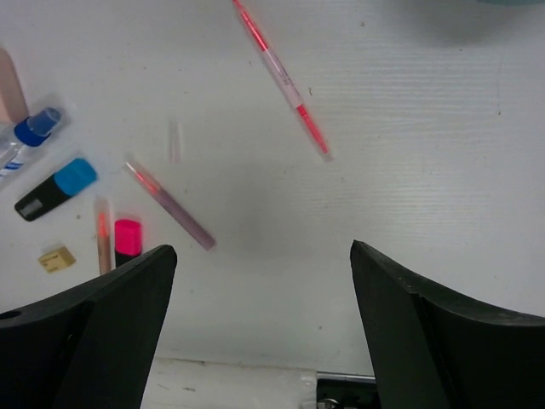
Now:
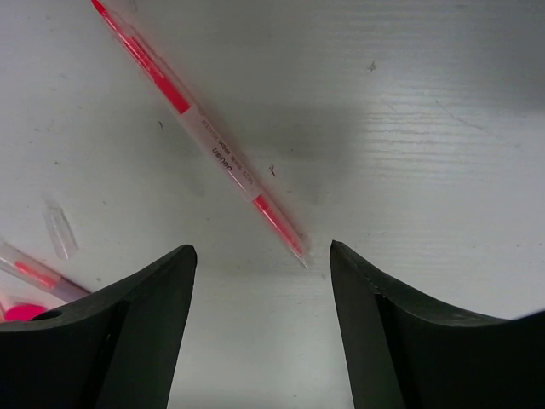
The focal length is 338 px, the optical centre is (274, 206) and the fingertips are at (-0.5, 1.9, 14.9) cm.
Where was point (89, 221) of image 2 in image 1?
[193, 135]
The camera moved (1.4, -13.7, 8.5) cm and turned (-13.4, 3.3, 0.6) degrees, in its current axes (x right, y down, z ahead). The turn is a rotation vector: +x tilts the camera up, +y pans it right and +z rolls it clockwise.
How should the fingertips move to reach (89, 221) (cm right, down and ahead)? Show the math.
Same point in image 1: (193, 135)
Lens distortion: small
Corrected for the turn = (193, 135) rotated by (13.4, -3.3, -0.6) degrees = (163, 46)
Disparity in y = 46 − 221 = -175 px
Pixels from centre = 46 − 206 = -160 px
Depth = (focal length × move down − pixels from centre × move ahead) / disparity = (338 × (-13.7) − (-160) × 8.5) / (-175) = (-4630.6 − (-1360)) / (-175) = -3270.6 / (-175) = 18.7 cm
Right of the camera = (x − centre x) × depth / focal length = (89 − 274) × 18.7 / 338 = -10.2 cm
Down from the camera = (y − centre y) × depth / focal length = (221 − 206) × 18.7 / 338 = 0.8 cm
From the fingertips = (right, down, depth) − fingertips = (-10.2, 0.8, 18.7) − (-0.5, 1.9, 14.9) = (-9.7, -1.1, 3.8) cm
Between the fingers? no
